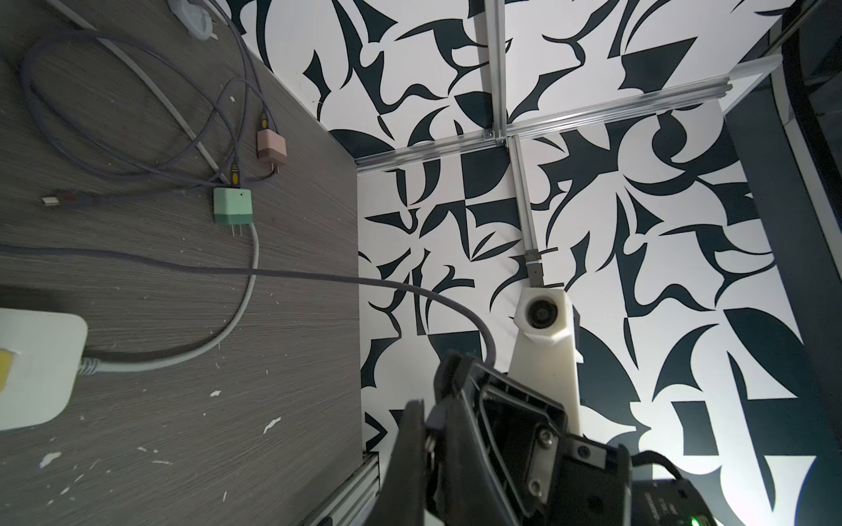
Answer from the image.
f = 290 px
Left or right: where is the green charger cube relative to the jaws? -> Left.
